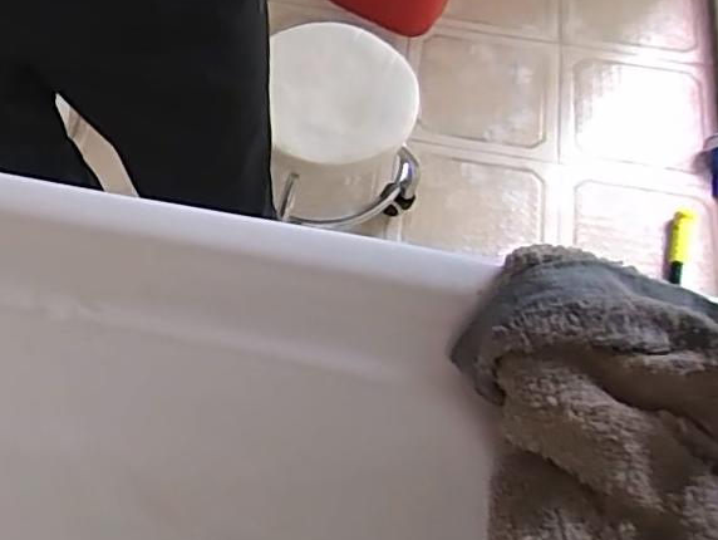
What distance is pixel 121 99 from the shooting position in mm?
582

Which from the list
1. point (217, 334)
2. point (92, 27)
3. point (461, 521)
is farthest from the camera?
point (92, 27)

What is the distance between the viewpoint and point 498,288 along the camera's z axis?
321mm

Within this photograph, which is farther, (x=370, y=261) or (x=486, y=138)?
(x=486, y=138)

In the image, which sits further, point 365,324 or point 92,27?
point 92,27

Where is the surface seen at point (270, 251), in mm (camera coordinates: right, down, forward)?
(-42, -8, 337)

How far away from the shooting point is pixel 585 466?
29.5cm

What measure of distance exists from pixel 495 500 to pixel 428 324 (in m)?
0.077

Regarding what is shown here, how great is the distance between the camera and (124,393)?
38.3 centimetres

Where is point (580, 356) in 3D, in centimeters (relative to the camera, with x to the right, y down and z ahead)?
(8.2, 3.4, 29.9)

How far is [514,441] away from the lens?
0.306m

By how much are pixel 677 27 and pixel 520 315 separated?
1579mm

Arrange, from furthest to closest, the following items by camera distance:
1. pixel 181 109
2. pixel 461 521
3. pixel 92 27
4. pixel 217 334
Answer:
pixel 181 109 > pixel 92 27 > pixel 217 334 > pixel 461 521

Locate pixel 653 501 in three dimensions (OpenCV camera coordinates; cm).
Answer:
(10.8, 8.8, 29.6)

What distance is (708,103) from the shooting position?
5.082ft

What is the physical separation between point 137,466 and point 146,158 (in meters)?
0.318

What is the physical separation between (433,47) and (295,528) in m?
1.353

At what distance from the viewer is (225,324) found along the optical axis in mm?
353

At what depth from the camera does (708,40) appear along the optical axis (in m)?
1.636

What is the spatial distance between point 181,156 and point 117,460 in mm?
311

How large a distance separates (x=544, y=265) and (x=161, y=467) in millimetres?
219

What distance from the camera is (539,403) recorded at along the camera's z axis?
29.2 centimetres
